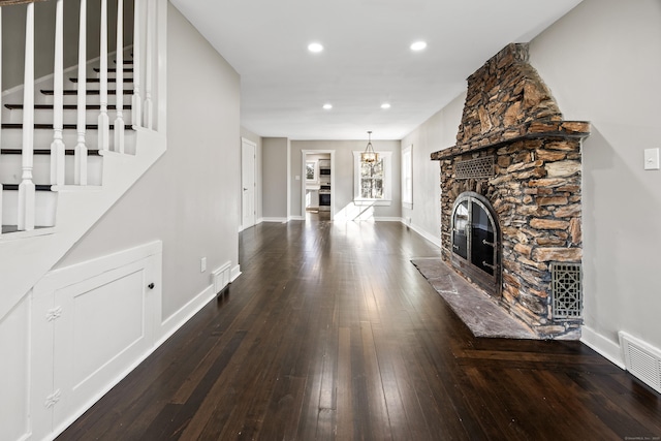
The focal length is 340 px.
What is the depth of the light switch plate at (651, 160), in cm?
195.4
